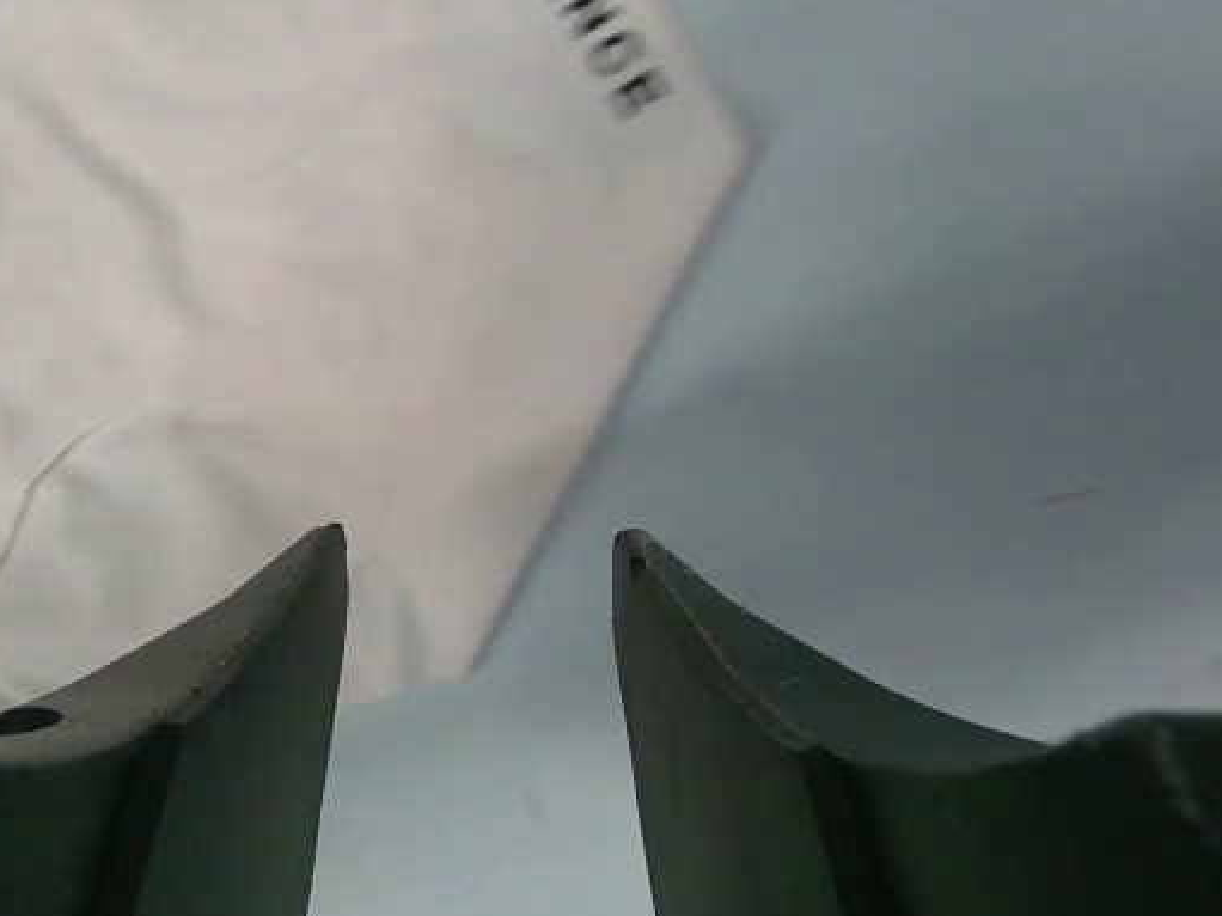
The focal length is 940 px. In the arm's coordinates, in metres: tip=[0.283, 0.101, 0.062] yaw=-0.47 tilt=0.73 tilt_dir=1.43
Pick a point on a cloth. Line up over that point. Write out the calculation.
Cloth: at (182, 214)
Going straight down, the gripper lands at: (539, 463)
Offset right in the image ≈ -0.081 m
Offset up in the image ≈ 0.052 m
Image right, in the arm's axes = (cos(yaw), sin(yaw)) = (cos(-0.47), sin(-0.47)) = (0.892, -0.453)
Image up, in the arm's axes = (-sin(yaw), cos(yaw)) = (0.453, 0.892)
Move = offset right × image right + offset up × image up = -0.081 × (0.892, -0.453) + 0.052 × (0.453, 0.892) = (-0.049, 0.083) m
Goal = tip + move = (0.283, 0.101) + (-0.049, 0.083) = (0.234, 0.184) m
Distance to move = √((-0.049)² + 0.083²) = 0.096 m
Lined up to begin with (within 0.02 m)? 0.096 ≥ 0.02, so no
